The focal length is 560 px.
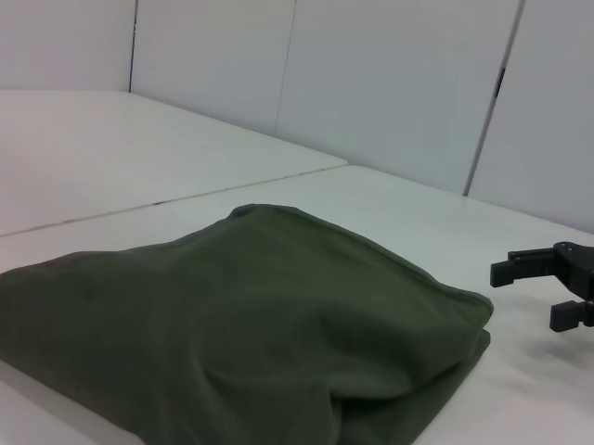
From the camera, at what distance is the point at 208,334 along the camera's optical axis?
35.7 centimetres

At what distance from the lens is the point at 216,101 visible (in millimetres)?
1083

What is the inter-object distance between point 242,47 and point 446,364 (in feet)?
2.607

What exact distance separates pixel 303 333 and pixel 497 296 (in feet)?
0.711

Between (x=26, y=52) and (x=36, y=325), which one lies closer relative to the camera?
(x=36, y=325)

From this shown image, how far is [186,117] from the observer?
1051 mm

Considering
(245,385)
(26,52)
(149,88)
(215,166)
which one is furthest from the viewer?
(149,88)

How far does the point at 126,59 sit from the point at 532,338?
98.2cm

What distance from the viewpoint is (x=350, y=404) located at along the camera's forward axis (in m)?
0.323

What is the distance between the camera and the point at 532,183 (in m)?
0.801

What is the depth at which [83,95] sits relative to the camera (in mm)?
1072

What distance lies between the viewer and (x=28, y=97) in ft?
3.171

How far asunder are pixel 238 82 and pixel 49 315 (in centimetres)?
76.8

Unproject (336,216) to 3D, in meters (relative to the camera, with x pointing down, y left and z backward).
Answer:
(-0.011, -0.053, -0.653)

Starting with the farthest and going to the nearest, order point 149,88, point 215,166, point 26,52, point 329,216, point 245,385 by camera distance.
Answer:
point 149,88 → point 26,52 → point 215,166 → point 329,216 → point 245,385

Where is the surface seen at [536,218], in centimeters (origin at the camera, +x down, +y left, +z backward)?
(-1.1, -34.7, -80.3)

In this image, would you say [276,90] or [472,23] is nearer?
[472,23]

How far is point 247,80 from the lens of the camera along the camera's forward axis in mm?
1032

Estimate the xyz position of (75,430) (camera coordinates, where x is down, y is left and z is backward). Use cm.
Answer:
(9.5, 10.0, -26.6)

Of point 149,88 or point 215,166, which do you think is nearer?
point 215,166

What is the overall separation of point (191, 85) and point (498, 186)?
23.99 inches

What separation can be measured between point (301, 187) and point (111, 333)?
0.435 meters

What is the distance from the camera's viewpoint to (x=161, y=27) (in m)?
1.116
